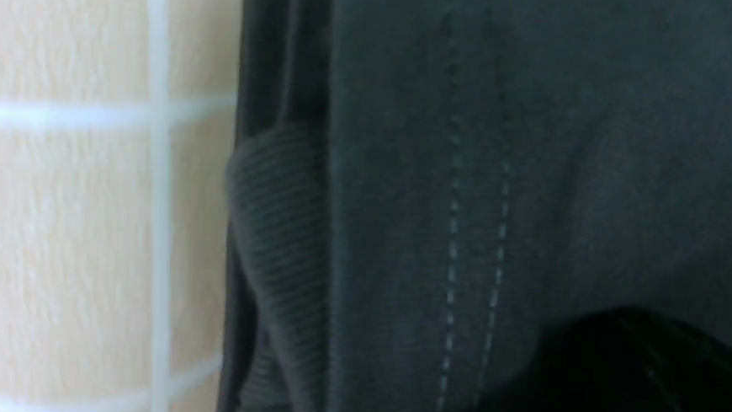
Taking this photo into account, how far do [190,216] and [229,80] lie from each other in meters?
0.019

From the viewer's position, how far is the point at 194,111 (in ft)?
0.317

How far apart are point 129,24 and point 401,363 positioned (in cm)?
5.1

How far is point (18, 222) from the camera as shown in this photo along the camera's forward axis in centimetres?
9.3

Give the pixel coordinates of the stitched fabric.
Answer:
(586,94)

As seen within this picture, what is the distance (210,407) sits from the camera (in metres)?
0.108

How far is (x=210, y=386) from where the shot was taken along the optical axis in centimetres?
10.8

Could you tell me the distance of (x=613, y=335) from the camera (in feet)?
0.316

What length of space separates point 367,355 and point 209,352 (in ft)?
0.108

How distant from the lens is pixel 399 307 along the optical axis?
0.272 ft

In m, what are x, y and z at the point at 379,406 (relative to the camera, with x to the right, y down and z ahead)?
(0.001, 0.022, 0.083)

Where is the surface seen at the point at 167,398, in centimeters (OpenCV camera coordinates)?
(-2.8, 2.7, 10.5)

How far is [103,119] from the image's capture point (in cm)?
9.3

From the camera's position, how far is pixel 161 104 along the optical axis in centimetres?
9.5
